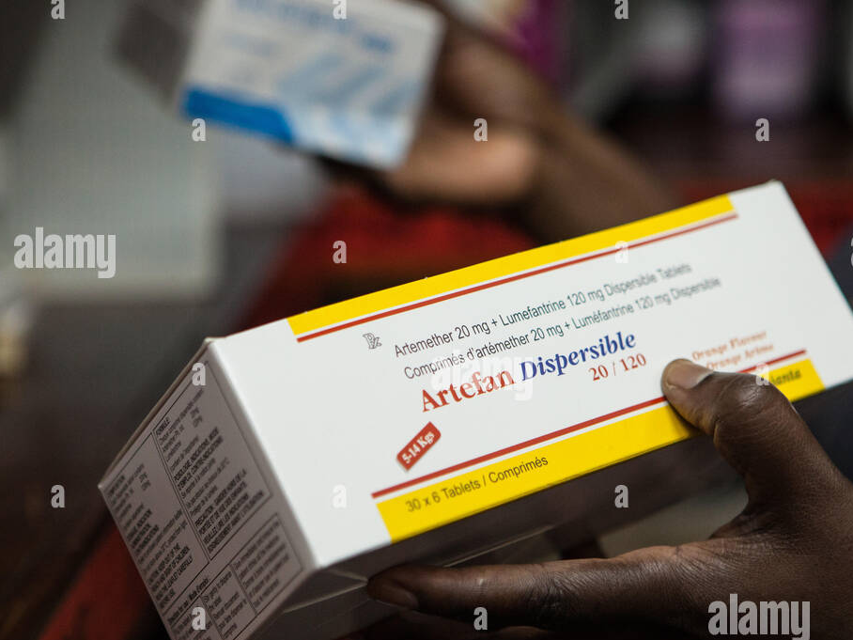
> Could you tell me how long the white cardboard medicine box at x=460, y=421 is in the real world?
205mm
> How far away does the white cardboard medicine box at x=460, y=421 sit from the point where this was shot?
422mm
